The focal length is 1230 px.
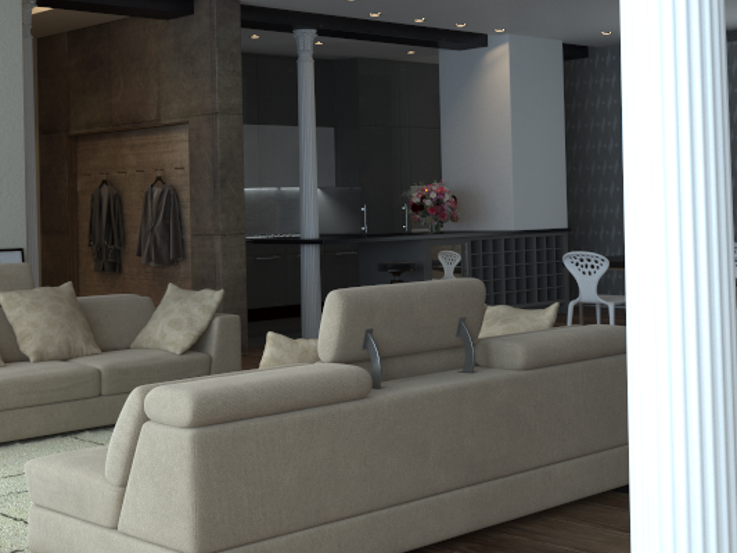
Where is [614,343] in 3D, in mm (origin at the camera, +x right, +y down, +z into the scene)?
(1013, 271, 5140)

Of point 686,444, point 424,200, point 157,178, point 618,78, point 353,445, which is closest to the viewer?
point 686,444

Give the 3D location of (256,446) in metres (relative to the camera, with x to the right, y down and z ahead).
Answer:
(-0.34, 0.52, 3.81)

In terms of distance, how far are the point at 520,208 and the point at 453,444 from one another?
870cm

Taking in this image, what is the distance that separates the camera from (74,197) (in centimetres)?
1188

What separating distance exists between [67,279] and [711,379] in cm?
1053

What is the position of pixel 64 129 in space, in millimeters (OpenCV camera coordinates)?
(-2967, -1431, 11831)

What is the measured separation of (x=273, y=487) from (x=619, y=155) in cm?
1086

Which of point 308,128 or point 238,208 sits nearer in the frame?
point 238,208

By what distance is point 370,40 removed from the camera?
12256mm

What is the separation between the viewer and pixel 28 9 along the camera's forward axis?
9.32 metres

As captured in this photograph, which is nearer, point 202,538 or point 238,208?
point 202,538

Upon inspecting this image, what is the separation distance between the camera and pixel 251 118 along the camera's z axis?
45.2 ft

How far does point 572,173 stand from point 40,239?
619cm

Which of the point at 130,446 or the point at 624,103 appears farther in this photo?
the point at 130,446

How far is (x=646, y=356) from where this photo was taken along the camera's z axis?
201 cm

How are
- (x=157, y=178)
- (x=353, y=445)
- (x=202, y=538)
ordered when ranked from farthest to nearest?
(x=157, y=178), (x=353, y=445), (x=202, y=538)

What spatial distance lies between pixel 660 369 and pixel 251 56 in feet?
40.0

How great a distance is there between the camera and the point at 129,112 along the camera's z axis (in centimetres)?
1102

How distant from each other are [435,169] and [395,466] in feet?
37.2

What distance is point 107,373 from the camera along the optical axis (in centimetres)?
686

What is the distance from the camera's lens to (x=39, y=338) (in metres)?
7.01

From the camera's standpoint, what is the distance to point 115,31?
11.1 meters
